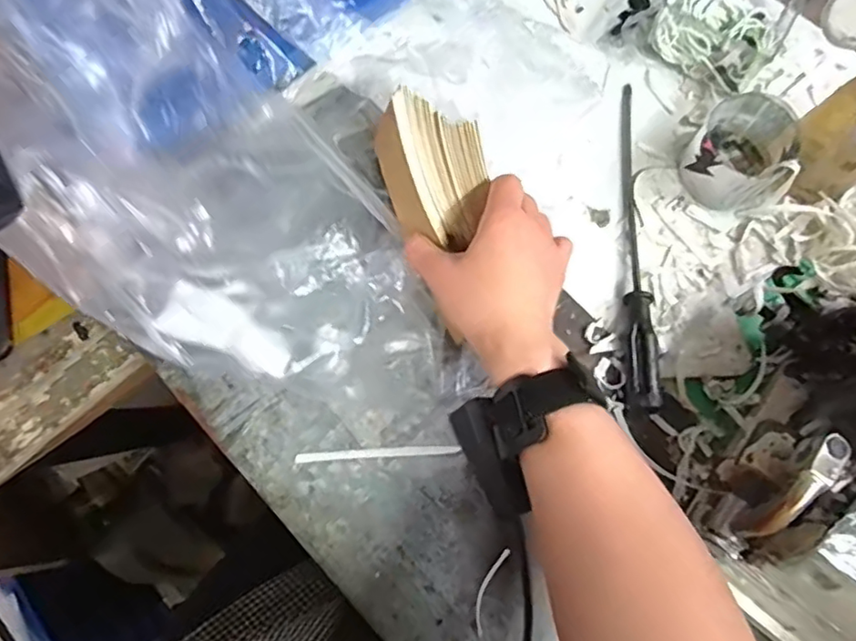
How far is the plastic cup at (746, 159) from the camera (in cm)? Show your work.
Edges: (678, 166), (800, 166)
Physical size across the view ≈ 9.4 cm
Size in the image = 800 - 678 = 122 px
Focal length ≈ 580 px
Depth = focal length × physical size / size in the image = 580 × 9.4 / 122 = 44.7 cm
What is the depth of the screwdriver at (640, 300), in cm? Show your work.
Edges: (630, 85), (638, 411)
Physical size across the view ≈ 24.4 cm
Size in the image = √((638 - 630)² + (411 - 85)²) = 326 px
Depth = focal length × physical size / size in the image = 580 × 24.4 / 326 = 43.4 cm
